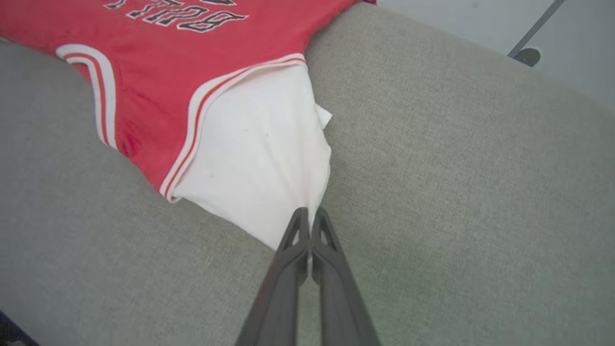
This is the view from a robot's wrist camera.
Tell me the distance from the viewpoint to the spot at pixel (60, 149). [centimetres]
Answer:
21.1
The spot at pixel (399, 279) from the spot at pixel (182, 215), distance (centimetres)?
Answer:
17.7
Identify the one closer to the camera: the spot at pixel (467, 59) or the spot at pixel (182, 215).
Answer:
spot at pixel (182, 215)
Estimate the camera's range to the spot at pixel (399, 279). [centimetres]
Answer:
17.7
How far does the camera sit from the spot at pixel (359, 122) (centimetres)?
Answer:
21.9
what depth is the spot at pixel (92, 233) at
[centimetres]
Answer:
18.8
